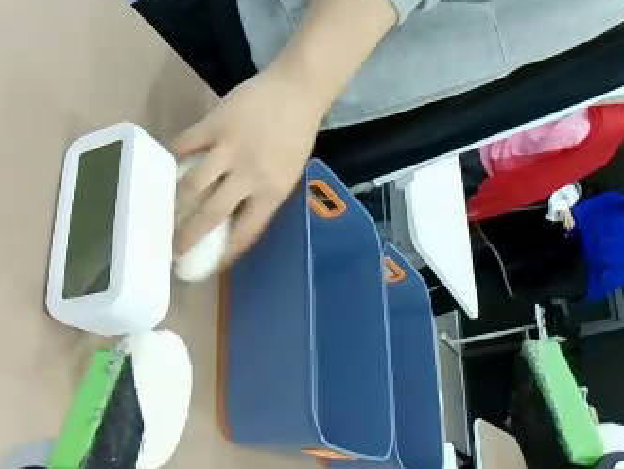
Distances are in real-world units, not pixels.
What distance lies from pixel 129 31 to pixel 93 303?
27.3cm

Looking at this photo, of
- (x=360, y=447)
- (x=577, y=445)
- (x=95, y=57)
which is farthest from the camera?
(x=360, y=447)

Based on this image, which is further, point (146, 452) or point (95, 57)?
point (95, 57)

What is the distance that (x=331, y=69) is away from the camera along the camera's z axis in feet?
1.74

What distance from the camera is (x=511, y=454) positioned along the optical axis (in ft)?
7.87

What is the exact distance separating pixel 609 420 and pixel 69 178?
188.59 inches

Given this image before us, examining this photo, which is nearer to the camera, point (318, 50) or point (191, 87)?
point (318, 50)

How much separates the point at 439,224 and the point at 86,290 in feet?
4.25

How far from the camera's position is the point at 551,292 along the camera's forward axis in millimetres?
3417

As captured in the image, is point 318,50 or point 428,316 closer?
point 318,50

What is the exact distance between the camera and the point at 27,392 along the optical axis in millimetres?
399

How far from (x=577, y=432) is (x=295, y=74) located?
44.7cm

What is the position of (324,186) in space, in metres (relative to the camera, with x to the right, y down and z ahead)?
(0.013, -0.051, 0.724)

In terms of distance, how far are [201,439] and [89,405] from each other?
18.20 inches

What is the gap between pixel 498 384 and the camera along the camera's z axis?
16.086ft

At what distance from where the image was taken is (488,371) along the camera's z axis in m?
4.98

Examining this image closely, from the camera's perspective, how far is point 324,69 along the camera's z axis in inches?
20.83

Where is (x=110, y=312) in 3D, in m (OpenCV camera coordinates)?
(-0.123, 0.049, 0.409)

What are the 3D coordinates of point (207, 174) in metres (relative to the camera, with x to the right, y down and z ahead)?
(-0.077, -0.043, 0.497)

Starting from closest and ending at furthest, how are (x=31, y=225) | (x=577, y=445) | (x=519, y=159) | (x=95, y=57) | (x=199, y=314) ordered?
(x=577, y=445) < (x=31, y=225) < (x=95, y=57) < (x=199, y=314) < (x=519, y=159)

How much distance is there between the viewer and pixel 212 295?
62.0 centimetres

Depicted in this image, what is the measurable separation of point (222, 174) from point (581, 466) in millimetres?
424

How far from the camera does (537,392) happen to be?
0.12 m
